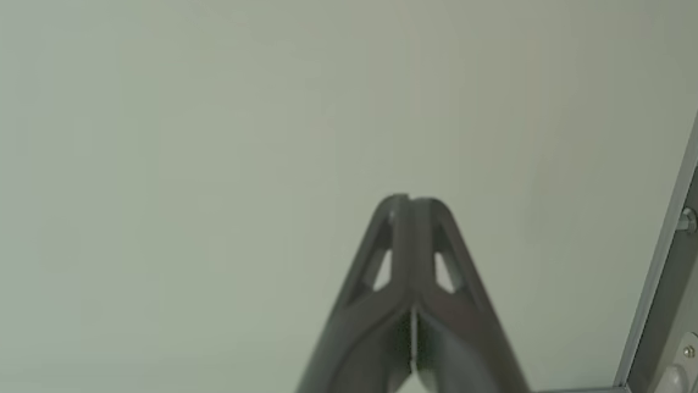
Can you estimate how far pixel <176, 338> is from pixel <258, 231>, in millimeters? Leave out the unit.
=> 213
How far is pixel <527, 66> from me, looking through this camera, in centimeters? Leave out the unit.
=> 64.4
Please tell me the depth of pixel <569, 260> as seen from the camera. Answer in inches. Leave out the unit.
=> 31.2
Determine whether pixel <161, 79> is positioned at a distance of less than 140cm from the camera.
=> Yep
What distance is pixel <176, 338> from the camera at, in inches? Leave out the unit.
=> 33.2
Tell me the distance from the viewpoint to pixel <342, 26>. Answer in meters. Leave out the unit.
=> 0.621
